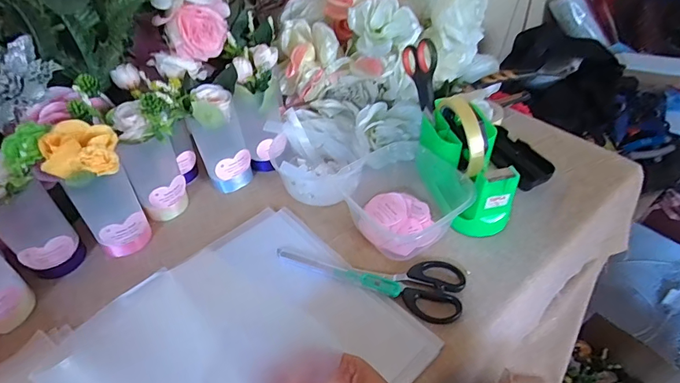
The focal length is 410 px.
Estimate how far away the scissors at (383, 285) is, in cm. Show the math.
Edges: (277, 255), (466, 281)
Actual size parallel to the image plane ≈ 19.0 cm
Size in the image = √((466 − 277)² + (281 − 255)²) = 191 px
Depth = focal length × actual size ÷ size in the image = 410 × 19.0 ÷ 191 = 40.8 cm
